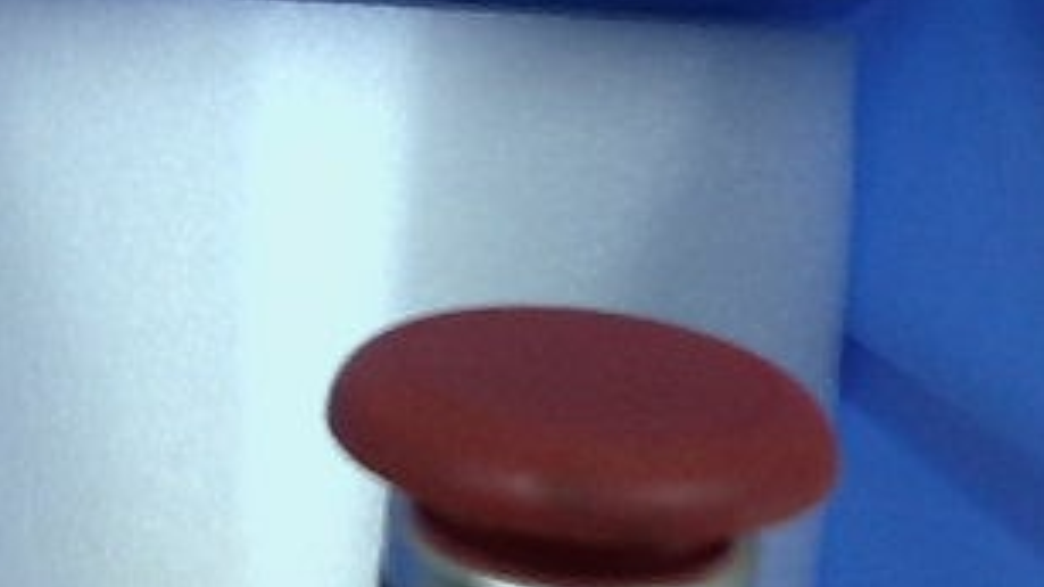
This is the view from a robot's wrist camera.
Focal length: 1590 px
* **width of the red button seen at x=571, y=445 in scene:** 4.3 cm
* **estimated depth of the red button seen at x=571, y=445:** 13.1 cm
